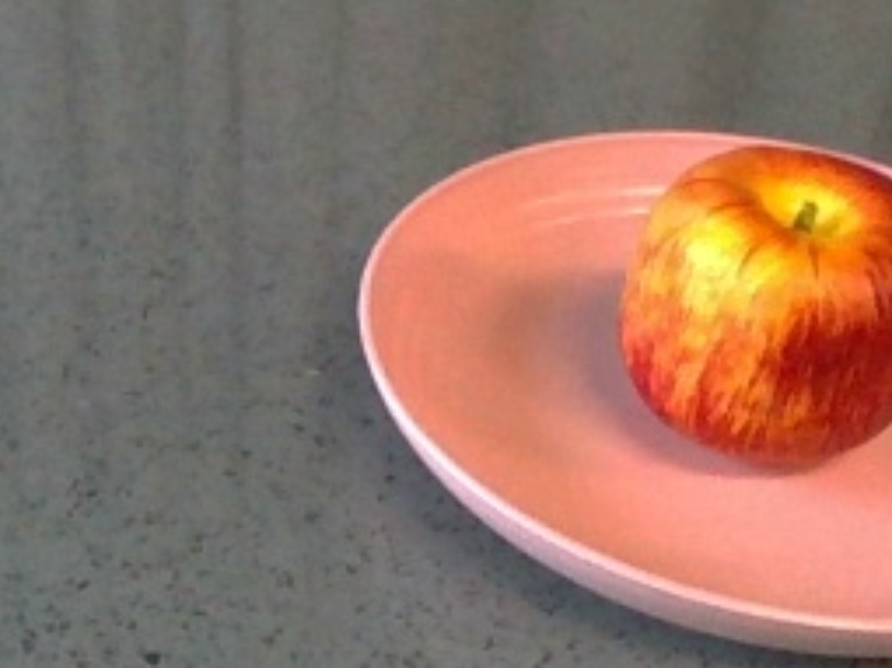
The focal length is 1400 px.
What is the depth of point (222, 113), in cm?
49.7
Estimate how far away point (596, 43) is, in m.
0.557
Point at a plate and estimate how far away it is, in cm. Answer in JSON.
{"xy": [526, 417], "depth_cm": 34.3}
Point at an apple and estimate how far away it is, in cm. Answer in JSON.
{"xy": [788, 306], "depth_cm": 29.2}
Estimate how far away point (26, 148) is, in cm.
47.0
